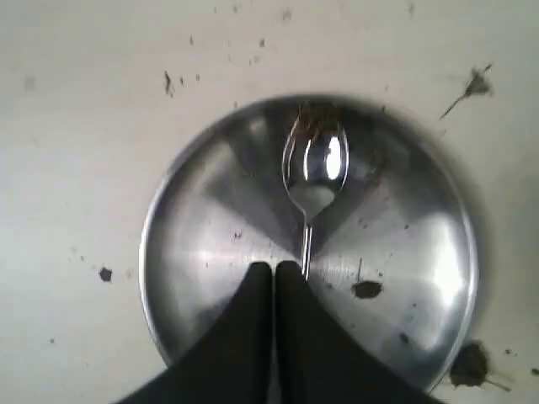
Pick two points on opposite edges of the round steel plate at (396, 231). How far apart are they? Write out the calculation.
True span ~ 20.4 cm
Opposite edges: (145, 219), (475, 252)
Span in pixels = sqrt((475 - 145)**2 + (252 - 219)**2) = 332 px
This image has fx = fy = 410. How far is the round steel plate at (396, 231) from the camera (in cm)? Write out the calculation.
Distance = focal length * true span / span in pixels = 410 * 20.4 / 332 = 25.2 cm
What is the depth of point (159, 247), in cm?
26.2
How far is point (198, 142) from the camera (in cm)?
25.7
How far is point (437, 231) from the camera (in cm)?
24.9
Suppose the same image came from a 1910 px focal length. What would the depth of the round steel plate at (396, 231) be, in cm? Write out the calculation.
Distance = focal length * true span / span in pixels = 1910 * 20.4 / 332 = 117.4 cm
